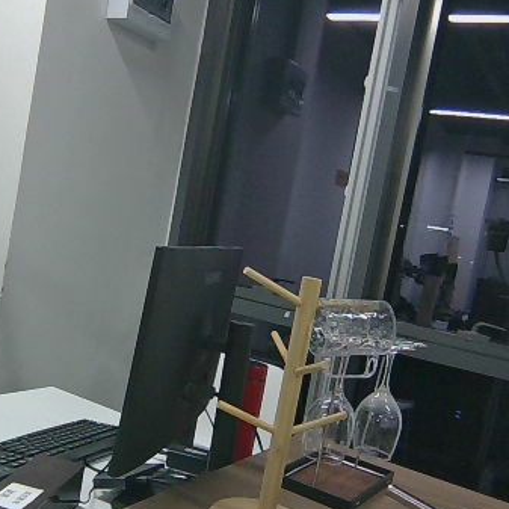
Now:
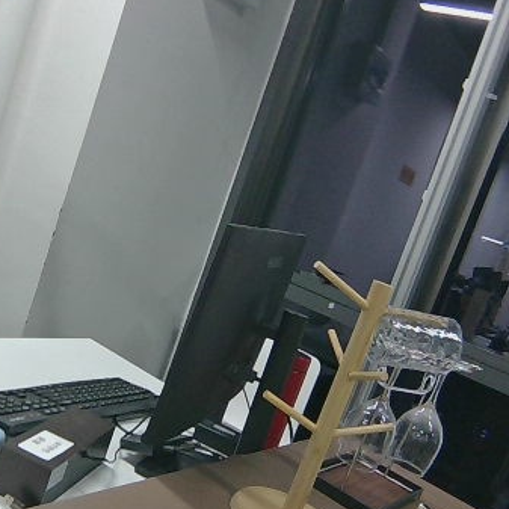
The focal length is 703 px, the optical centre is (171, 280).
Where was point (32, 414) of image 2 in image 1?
[0, 470]
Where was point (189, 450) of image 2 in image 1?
[162, 477]
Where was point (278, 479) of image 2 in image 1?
[250, 487]
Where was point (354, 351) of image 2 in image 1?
[296, 347]
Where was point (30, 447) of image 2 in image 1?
[0, 501]
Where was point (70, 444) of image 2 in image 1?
[40, 492]
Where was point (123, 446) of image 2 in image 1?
[96, 485]
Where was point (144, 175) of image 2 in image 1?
[84, 218]
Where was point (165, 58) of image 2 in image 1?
[86, 101]
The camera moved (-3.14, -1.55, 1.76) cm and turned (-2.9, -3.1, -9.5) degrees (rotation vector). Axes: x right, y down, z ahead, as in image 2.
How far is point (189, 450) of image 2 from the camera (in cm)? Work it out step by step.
In image 1: (162, 477)
Lens distortion: small
Corrected for the turn = (162, 477) rotated by (2.9, 3.1, 9.5) degrees = (171, 438)
Shift in x = 171 - 189 = -18 px
Pixels from centre = 171 - 171 = 0 px
Depth = (focal length * move right - pixels from centre * move ahead) / shift = (703 * (-3.14) - 0 * 1.76) / (-18) = (-2207.42 - 0) / (-18) = -2207.42 / (-18) = 122.6 cm
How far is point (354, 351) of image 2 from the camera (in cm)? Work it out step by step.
In image 1: (296, 347)
Lens distortion: small
Corrected for the turn = (296, 347) rotated by (2.9, 3.1, 9.5) degrees = (325, 335)
Shift in x = 325 - 354 = -29 px
Pixels from centre = 325 - 171 = 154 px
Depth = (focal length * move right - pixels from centre * move ahead) / shift = (703 * (-3.14) - 154 * 1.76) / (-29) = (-2207.42 - 271.04) / (-29) = -2478.46 / (-29) = 85.5 cm
